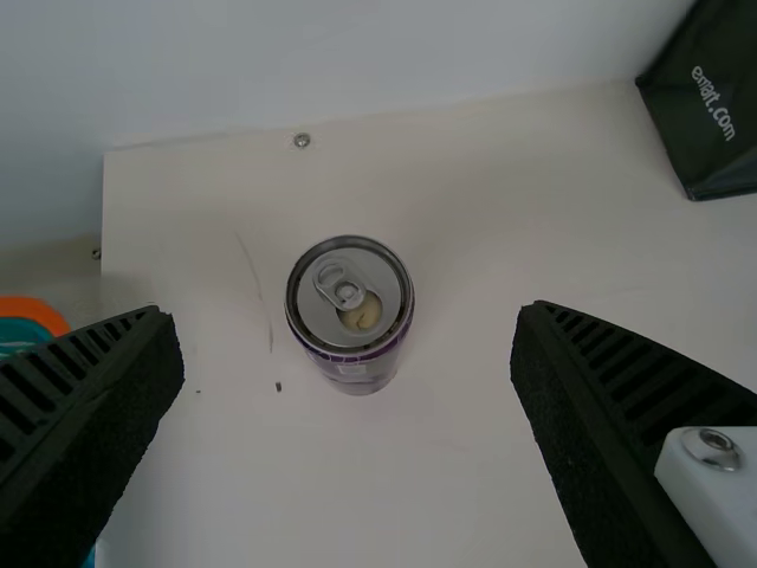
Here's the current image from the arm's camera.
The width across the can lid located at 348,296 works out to 45 mm.
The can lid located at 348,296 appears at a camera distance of 196 mm.
